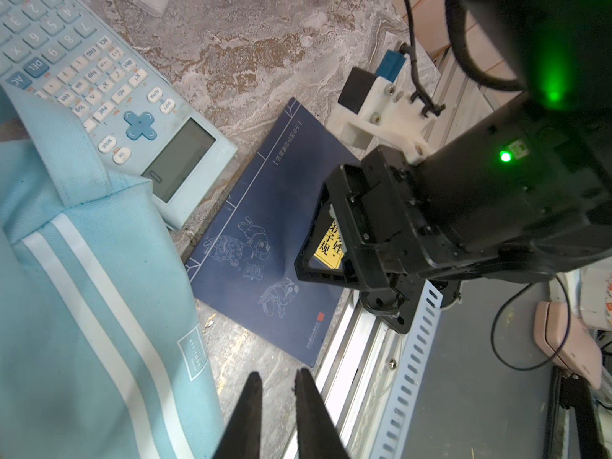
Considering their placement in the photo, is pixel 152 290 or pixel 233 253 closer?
pixel 152 290

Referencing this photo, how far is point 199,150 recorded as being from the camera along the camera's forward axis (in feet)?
0.60

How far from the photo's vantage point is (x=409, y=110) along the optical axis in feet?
0.59

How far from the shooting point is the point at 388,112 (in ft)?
0.58

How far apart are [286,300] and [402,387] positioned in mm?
173

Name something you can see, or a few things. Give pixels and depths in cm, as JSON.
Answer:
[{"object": "light-blue striped pouch", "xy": [57, 297], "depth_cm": 10.8}, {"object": "light-blue calculator", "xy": [98, 91], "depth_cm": 15.3}]

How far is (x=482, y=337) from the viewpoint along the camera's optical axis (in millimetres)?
373

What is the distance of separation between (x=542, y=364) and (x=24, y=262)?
2.072ft

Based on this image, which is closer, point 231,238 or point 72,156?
point 72,156

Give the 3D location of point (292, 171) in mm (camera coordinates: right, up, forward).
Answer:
(-13, 48, 231)

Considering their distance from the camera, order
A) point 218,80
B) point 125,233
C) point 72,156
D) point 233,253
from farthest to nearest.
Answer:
point 218,80, point 233,253, point 125,233, point 72,156

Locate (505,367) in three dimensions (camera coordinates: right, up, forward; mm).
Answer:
(282, -184, 394)

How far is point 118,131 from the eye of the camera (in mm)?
155

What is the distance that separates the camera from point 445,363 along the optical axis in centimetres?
32.4

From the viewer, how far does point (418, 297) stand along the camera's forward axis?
30.3 centimetres

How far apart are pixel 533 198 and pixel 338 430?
0.23 meters

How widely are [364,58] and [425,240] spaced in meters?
0.27

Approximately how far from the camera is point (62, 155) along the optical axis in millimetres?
102
